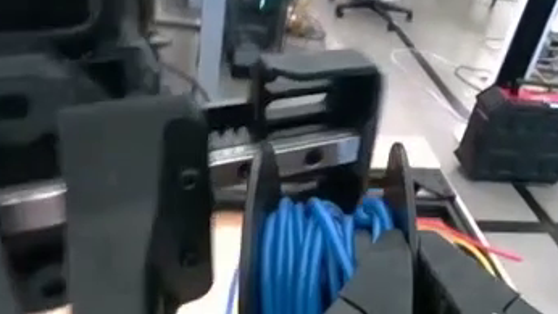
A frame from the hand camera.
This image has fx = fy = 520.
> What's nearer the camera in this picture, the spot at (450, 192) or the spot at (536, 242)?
spot at (450, 192)
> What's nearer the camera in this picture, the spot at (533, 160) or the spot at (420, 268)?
spot at (420, 268)
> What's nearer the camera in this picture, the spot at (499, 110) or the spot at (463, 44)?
spot at (499, 110)
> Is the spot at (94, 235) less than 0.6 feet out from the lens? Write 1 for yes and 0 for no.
1
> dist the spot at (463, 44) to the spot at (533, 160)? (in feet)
5.6
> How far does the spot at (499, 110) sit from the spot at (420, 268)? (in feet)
6.8
